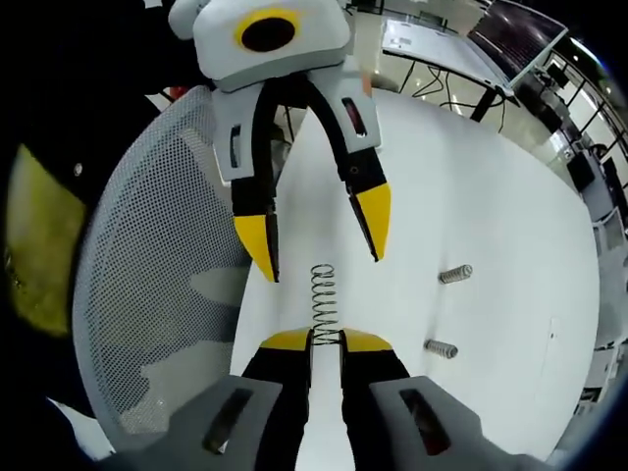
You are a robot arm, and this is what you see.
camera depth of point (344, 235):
25.7 cm
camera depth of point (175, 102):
13.4 cm
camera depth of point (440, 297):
22.8 cm
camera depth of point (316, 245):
25.3 cm
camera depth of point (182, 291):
20.2 cm
